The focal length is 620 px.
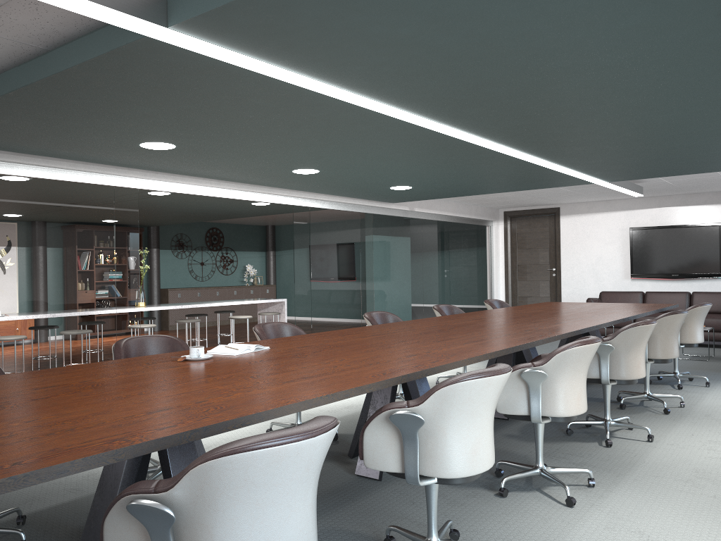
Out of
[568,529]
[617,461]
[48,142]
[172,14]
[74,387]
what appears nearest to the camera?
[74,387]

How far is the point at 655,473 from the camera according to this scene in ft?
10.9

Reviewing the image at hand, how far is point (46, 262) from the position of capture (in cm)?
497

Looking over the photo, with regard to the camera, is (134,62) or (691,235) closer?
(134,62)

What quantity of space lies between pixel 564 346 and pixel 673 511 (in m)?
0.86

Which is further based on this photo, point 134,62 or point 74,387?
point 134,62

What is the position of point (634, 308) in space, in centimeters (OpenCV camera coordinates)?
(253, 35, 578)

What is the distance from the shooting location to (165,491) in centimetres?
130

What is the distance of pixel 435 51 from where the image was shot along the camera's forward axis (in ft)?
8.78

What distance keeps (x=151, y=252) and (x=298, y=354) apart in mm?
10021

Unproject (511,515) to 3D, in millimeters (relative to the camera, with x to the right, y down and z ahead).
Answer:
(671, 1090, 2774)

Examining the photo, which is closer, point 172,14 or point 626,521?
point 172,14

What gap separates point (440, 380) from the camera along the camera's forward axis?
6.23 metres

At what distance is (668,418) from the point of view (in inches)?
177

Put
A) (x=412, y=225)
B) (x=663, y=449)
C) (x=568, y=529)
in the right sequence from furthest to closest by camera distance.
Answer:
(x=412, y=225) → (x=663, y=449) → (x=568, y=529)

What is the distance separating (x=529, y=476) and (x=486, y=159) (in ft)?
9.83

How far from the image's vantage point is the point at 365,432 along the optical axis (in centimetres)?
219

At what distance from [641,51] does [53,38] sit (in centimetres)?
265

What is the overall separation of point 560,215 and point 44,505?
31.0 feet

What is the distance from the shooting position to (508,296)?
1136cm

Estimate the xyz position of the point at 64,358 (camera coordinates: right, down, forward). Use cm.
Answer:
(-241, 72, 507)

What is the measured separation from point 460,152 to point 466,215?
218 inches

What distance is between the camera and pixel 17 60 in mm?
3152
